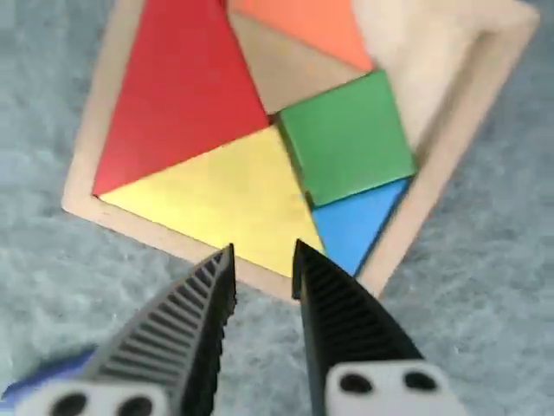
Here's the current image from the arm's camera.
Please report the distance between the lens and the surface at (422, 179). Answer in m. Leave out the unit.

0.138

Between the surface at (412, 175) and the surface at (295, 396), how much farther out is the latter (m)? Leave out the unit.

0.037

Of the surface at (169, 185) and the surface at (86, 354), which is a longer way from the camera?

surface at (86, 354)

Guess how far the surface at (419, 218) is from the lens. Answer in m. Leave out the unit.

0.141

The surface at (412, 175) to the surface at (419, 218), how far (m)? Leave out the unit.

0.016

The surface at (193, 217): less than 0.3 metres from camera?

yes

